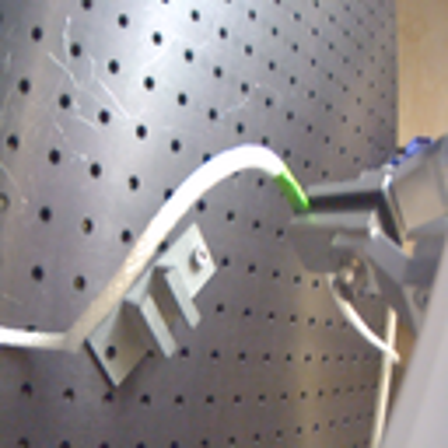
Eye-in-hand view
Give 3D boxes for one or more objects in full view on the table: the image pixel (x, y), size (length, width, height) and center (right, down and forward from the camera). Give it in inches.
- gray metal bracket: [162, 295], [3.5, 1.2, 1.1], [-1.4, 1.4, 8.3] in

